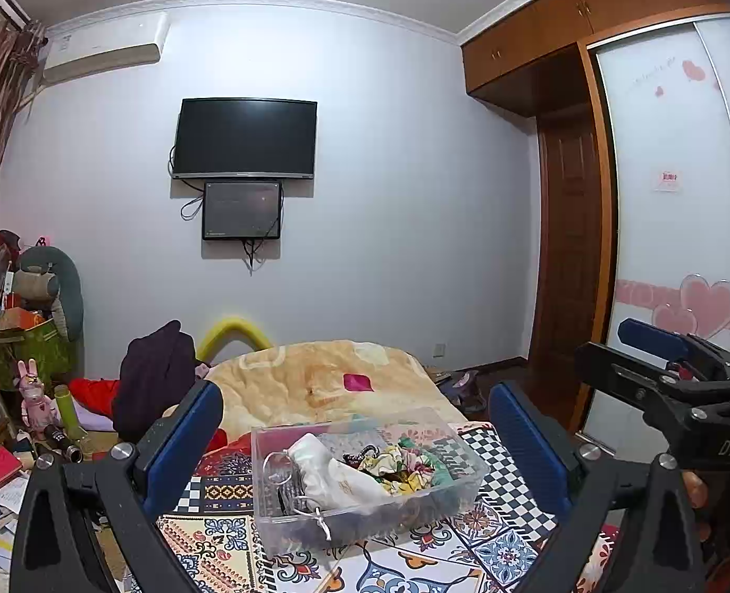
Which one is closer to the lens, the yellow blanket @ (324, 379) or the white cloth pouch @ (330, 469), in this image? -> The white cloth pouch
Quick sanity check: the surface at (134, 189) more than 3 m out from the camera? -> No
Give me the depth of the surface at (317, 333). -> 1.78 m
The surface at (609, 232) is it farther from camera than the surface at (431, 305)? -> No
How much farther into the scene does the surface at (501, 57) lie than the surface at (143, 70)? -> 0.35 m
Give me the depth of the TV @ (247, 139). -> 1.40 m
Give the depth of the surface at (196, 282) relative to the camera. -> 1.49 m
